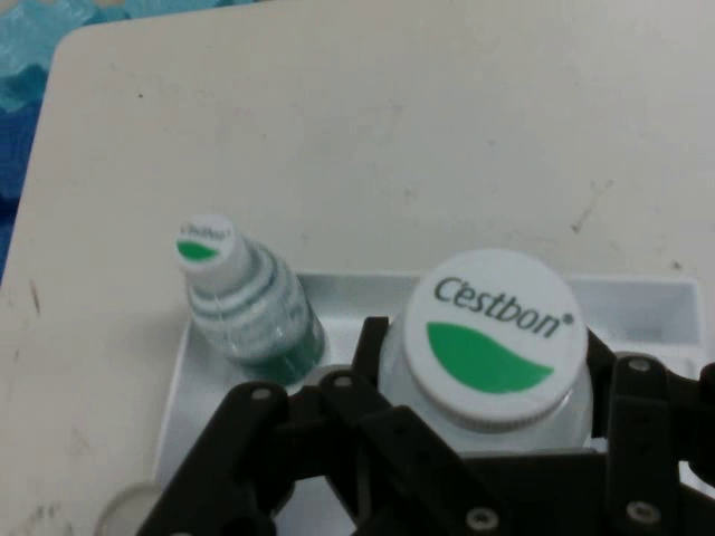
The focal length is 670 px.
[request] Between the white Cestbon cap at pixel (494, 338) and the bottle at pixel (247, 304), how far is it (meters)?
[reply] About 0.209 m.
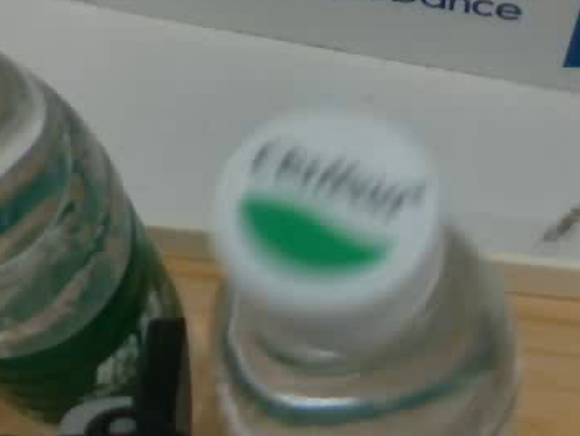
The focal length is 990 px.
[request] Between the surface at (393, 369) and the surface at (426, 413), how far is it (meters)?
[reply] About 0.016 m.
